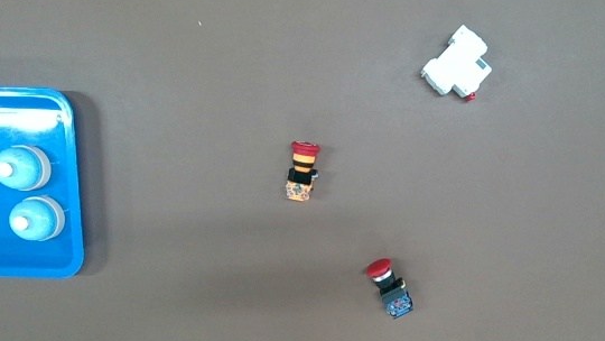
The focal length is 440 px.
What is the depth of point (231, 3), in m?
0.576
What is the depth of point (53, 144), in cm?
60.9
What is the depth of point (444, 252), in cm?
61.4
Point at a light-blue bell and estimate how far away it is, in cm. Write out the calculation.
Pixel: (26, 171)
Opposite edges: (25, 146), (25, 190)
Size in pixels = 190 − 146 = 44 px
Actual size ≈ 6.0 cm
Distance = focal length × actual size ÷ size in pixels = 440 × 6.0 ÷ 44 = 60.0 cm
